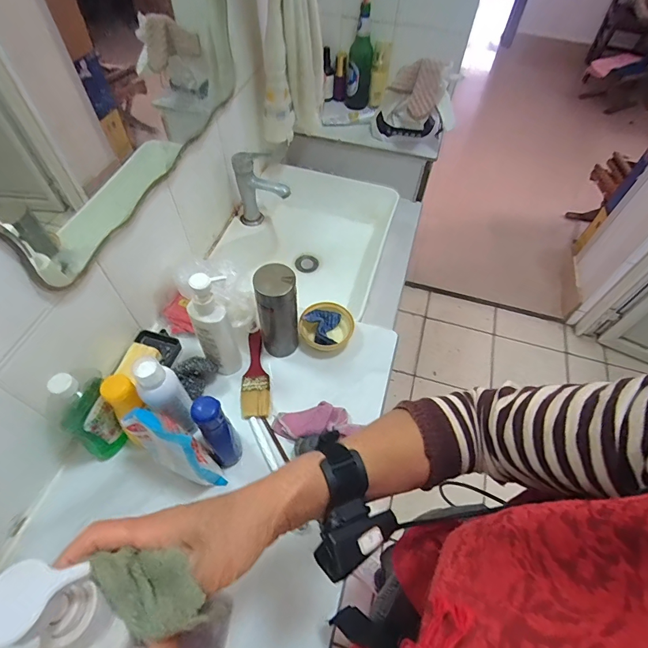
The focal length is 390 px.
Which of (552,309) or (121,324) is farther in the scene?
(552,309)

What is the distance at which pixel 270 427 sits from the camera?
0.654 metres

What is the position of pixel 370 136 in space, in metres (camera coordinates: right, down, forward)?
(0.140, -0.563, 1.183)

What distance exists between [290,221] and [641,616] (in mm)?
1034

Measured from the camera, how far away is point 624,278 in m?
1.513

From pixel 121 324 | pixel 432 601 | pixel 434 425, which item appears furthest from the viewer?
pixel 121 324

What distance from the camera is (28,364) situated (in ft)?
1.655

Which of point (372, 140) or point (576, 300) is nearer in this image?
point (372, 140)

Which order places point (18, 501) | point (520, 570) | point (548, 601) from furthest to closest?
point (18, 501)
point (520, 570)
point (548, 601)

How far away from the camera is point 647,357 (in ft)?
5.486

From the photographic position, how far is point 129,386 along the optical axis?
527mm

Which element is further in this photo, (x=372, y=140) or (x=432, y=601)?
(x=372, y=140)

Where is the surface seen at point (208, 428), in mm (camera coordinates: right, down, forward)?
(-156, 142, 534)

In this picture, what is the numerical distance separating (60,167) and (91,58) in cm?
60.7

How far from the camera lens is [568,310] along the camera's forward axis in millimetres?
1784

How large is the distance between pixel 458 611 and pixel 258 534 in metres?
0.138

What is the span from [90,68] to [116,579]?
258.0 cm

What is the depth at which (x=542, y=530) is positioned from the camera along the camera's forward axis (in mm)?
240

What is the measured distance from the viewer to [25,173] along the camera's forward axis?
77.06 inches

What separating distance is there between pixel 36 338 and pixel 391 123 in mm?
1027

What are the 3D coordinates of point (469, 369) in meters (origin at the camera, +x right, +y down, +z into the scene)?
(0.621, 0.193, 1.678)

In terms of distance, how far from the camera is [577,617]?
20.8cm

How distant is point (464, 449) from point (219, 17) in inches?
33.75
